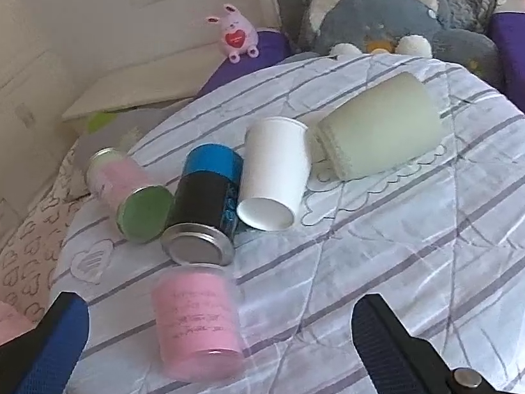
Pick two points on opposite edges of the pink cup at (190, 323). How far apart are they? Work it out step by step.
True size ~ 5.8 cm
Endpoints: (156, 328), (237, 318)
Apparent size = sqrt((237 - 156)**2 + (328 - 318)**2) = 82 px
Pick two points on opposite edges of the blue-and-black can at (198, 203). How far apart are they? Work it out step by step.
True size ~ 5.6 cm
Endpoints: (173, 200), (235, 208)
Apparent size = sqrt((235 - 173)**2 + (208 - 200)**2) = 63 px
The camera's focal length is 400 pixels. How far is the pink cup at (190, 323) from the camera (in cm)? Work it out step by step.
Depth = focal length * true size / apparent size = 400 * 5.8 / 82 = 28.3 cm
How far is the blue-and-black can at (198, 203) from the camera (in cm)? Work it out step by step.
Depth = focal length * true size / apparent size = 400 * 5.6 / 63 = 35.6 cm
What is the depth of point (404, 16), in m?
0.83
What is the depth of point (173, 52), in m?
1.74
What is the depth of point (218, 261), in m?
0.34
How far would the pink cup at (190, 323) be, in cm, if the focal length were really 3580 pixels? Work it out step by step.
Depth = focal length * true size / apparent size = 3580 * 5.8 / 82 = 253.2 cm
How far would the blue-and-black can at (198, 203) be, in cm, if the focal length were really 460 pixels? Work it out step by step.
Depth = focal length * true size / apparent size = 460 * 5.6 / 63 = 40.9 cm
